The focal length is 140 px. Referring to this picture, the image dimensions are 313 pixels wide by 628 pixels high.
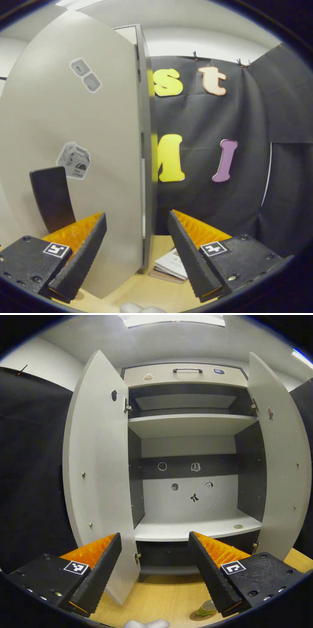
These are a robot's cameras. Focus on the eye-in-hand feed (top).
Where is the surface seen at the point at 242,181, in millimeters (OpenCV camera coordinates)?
(574, 180, 782)

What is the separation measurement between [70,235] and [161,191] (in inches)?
30.77

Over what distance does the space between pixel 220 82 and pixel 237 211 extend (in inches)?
39.57

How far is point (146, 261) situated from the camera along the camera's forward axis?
33.7cm

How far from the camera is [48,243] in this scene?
0.053 m

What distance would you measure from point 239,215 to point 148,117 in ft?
3.291

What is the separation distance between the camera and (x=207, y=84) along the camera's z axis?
76.9 centimetres

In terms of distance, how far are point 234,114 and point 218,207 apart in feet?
2.267

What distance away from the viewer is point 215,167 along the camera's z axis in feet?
2.638

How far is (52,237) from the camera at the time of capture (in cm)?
6.8

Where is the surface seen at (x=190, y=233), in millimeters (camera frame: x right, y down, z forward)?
(32, 73, 99)

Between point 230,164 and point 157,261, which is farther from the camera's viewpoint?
point 230,164

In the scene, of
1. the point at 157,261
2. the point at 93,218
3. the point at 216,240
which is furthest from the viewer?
the point at 157,261

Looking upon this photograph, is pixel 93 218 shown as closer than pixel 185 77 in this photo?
Yes

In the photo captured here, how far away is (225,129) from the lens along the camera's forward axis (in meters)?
0.777

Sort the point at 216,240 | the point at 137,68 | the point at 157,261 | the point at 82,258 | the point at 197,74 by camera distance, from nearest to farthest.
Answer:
the point at 82,258
the point at 216,240
the point at 137,68
the point at 157,261
the point at 197,74

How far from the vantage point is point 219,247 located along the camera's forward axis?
2.66 inches

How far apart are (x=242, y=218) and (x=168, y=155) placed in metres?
0.779

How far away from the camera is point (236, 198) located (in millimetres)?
797

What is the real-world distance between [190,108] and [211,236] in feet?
2.749

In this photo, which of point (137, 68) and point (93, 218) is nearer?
point (93, 218)

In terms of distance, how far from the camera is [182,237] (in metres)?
0.097

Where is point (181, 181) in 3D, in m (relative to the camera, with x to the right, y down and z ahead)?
(0.156, 0.168, 0.831)
